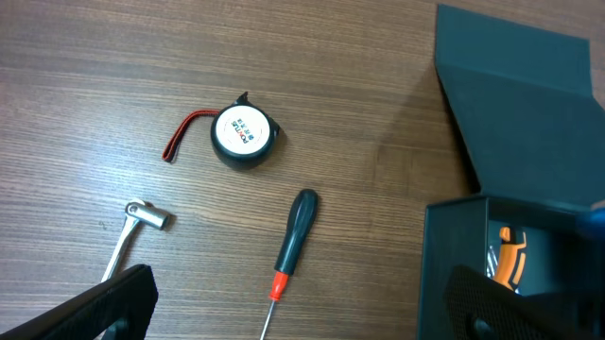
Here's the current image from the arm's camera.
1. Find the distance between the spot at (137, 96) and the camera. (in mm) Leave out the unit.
288
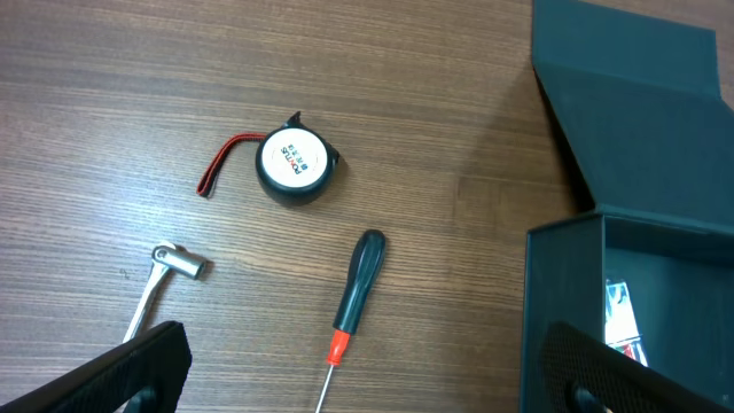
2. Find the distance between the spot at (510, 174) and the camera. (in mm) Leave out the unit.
319
